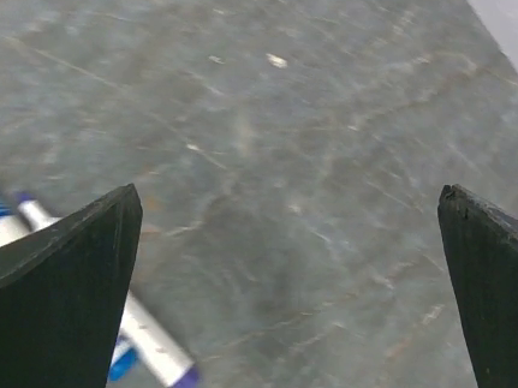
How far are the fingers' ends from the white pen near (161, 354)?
The fingertips are 11.0 centimeters from the white pen near (161, 354).
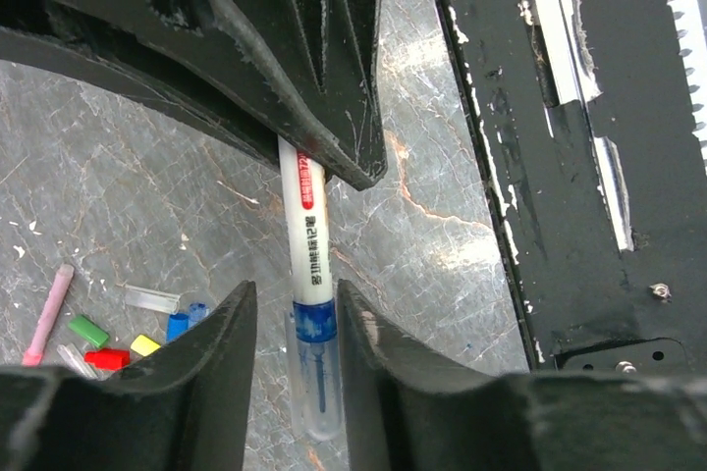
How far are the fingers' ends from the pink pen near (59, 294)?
The fingertips are 25.9 centimeters from the pink pen near (59, 294).
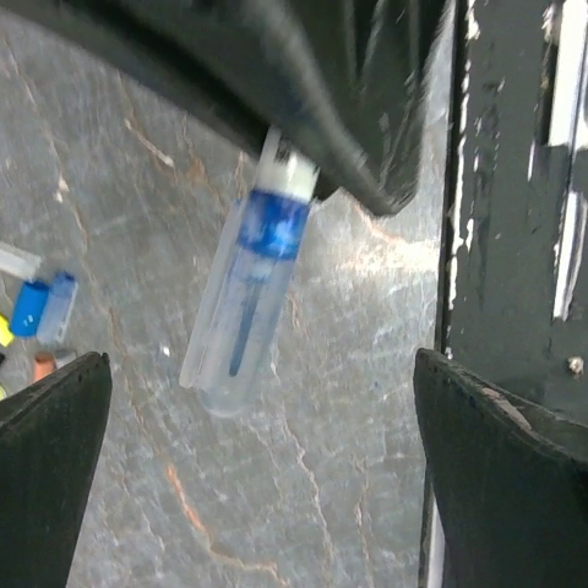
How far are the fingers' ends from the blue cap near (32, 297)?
The fingertips are 19.6 centimeters from the blue cap near (32, 297).
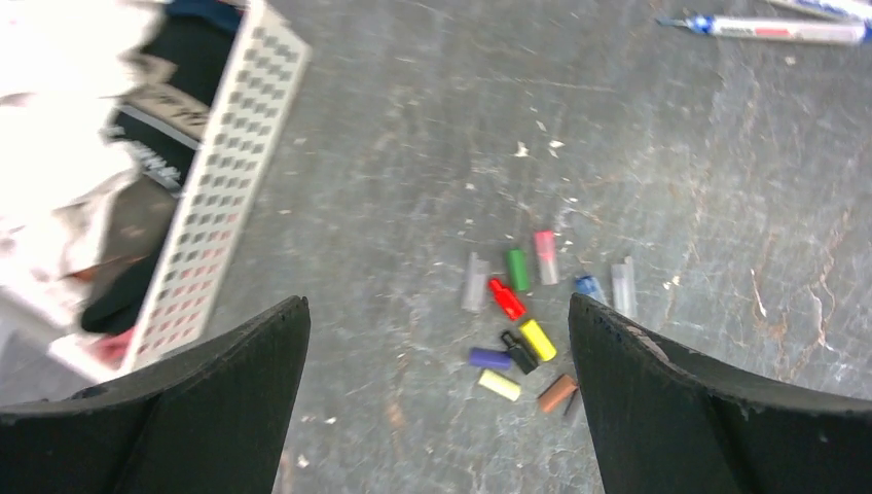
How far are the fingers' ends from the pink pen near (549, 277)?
The fingertips are 19.2 centimeters from the pink pen near (549, 277).
